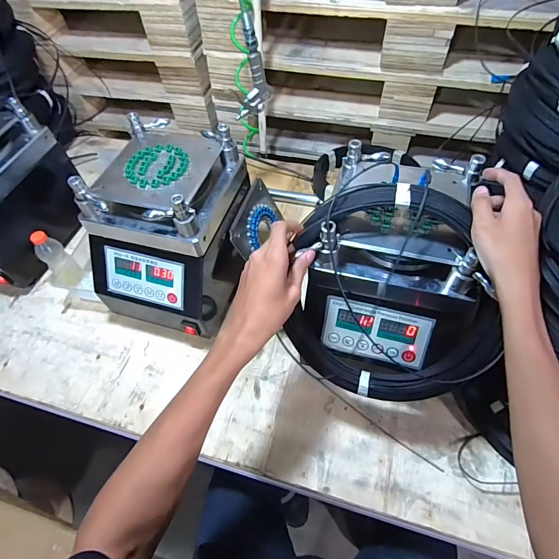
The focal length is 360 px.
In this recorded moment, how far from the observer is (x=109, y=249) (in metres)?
0.626

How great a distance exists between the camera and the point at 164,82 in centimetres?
104.8

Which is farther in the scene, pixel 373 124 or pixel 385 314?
pixel 373 124

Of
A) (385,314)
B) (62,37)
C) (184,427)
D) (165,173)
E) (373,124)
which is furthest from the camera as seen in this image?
(62,37)

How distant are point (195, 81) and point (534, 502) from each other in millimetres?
1133

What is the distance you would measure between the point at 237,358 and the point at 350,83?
93.0 cm

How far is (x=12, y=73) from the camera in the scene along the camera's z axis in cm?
90.7

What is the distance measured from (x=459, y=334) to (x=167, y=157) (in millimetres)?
536

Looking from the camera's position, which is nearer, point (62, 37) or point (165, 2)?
point (165, 2)

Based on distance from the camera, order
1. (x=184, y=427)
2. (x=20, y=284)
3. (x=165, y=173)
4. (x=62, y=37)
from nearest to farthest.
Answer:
(x=184, y=427), (x=165, y=173), (x=20, y=284), (x=62, y=37)

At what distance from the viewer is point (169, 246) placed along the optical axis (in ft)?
1.892

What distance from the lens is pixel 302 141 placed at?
1108 mm

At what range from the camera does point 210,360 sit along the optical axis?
1.330 ft

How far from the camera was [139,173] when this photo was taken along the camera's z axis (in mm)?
585

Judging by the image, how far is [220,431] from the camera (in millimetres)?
621

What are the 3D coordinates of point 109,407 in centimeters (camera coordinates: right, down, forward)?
(-30.9, 23.3, 65.8)

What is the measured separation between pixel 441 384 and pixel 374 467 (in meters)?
0.188

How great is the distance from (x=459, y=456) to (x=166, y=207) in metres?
0.595

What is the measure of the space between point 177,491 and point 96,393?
1.237ft

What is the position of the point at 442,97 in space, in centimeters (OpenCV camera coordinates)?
(44.4, -49.6, 98.9)

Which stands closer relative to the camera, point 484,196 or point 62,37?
point 484,196

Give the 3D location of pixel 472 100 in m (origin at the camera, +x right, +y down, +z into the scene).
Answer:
(0.491, -0.456, 0.921)

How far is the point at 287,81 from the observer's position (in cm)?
108.1
